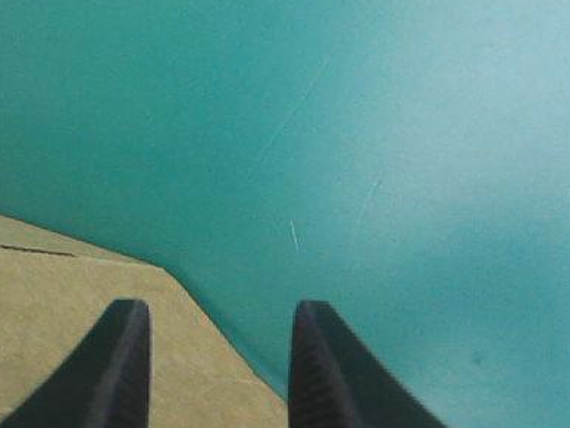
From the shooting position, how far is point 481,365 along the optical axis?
0.257 m

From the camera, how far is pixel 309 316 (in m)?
0.113

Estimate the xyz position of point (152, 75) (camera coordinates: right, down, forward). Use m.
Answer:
(-0.055, -0.057, 0.295)

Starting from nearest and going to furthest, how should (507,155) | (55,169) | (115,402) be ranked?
(115,402)
(507,155)
(55,169)

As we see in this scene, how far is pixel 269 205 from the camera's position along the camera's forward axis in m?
0.280

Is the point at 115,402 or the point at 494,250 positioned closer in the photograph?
the point at 115,402

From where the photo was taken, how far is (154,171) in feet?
0.966

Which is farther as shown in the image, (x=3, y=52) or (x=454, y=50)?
(x=3, y=52)

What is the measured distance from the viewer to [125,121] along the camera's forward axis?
29.8 cm

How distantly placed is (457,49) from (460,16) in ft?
0.037

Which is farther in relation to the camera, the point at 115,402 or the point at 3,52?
the point at 3,52

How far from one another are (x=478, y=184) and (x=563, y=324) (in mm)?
52

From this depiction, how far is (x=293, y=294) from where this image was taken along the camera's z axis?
0.909 feet

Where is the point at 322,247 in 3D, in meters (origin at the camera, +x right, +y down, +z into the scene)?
(0.014, 0.012, 0.274)

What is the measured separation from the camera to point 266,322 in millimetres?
280

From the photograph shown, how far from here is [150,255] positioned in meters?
0.295

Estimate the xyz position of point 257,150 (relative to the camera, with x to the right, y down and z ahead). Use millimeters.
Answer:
(-10, -25, 281)

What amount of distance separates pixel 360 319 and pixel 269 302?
0.114 feet

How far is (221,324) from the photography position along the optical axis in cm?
28.5

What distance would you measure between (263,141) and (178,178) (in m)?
0.039

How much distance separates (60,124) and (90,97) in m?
0.018

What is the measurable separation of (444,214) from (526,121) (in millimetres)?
41

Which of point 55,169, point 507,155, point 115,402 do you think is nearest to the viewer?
point 115,402
